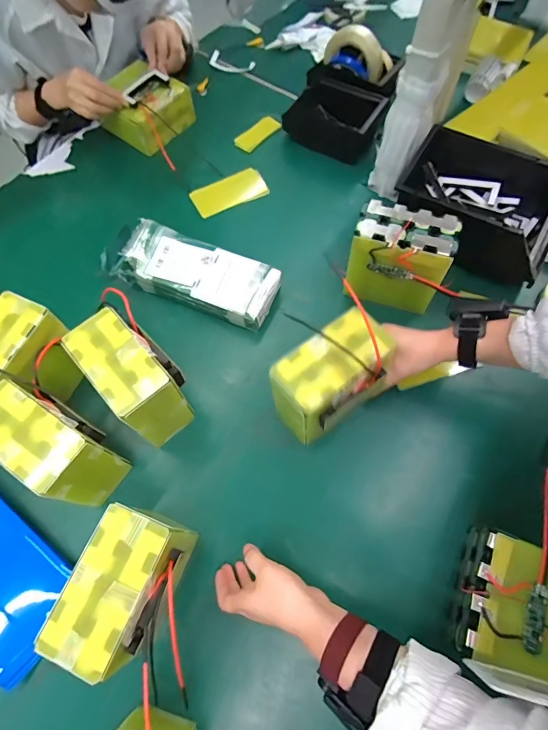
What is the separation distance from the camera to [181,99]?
80.4 centimetres

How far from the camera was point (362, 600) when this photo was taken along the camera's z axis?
52.3 cm

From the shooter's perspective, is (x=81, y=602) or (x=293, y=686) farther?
(x=293, y=686)

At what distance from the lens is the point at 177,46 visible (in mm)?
782

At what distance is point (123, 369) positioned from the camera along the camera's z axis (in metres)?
0.482

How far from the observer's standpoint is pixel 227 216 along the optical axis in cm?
76.0

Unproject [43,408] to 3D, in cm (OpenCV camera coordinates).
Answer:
(-26.5, 5.0, 47.1)

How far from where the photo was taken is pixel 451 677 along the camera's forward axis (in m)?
0.350

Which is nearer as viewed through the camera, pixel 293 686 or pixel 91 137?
pixel 293 686

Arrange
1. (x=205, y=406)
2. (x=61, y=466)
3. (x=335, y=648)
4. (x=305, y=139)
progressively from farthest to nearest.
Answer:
(x=305, y=139)
(x=205, y=406)
(x=61, y=466)
(x=335, y=648)

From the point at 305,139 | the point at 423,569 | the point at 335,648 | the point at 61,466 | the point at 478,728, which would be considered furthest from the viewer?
the point at 305,139

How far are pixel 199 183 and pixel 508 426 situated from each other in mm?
687

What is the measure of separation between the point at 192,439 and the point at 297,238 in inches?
15.43

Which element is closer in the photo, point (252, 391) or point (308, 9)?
point (252, 391)

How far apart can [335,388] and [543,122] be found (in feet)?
2.482

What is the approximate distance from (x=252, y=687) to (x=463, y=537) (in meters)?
0.317

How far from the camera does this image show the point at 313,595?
41.3 centimetres

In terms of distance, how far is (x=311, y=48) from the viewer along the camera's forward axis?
0.945 metres

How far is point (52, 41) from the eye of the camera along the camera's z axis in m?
0.748

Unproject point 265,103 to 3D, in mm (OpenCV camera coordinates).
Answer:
(-17, -562, 880)

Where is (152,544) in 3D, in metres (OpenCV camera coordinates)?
(-0.123, 0.180, 0.411)

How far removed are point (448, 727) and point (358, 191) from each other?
0.765 metres

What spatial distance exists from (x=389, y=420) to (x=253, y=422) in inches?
8.11
